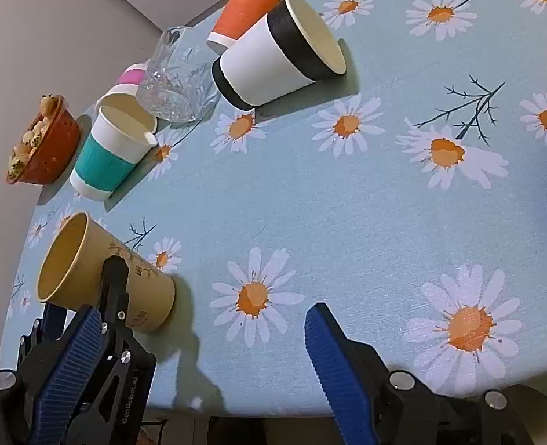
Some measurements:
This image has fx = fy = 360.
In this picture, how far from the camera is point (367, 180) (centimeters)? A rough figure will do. around 22 centimeters
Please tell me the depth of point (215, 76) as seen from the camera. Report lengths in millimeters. around 270 millimeters
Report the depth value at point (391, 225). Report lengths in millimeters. around 195 millimeters
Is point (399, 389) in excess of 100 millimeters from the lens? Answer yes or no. no
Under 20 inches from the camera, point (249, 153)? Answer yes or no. yes
